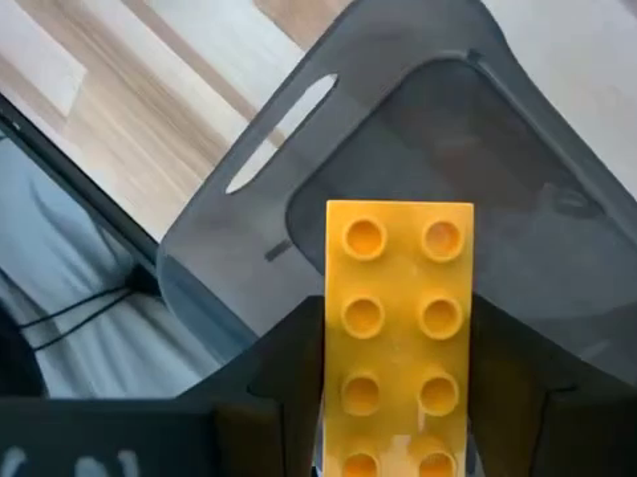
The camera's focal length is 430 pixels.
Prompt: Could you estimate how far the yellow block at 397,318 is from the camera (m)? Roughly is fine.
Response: 0.09

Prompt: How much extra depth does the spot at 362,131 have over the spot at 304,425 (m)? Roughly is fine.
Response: 0.12

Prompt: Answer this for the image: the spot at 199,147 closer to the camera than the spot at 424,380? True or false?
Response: False.

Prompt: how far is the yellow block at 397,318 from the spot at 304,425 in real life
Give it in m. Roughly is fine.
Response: 0.03

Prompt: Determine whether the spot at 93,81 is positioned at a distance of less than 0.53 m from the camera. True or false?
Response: True.

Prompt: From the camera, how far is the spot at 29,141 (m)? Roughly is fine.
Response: 0.28

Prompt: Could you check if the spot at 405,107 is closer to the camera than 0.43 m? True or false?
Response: True.

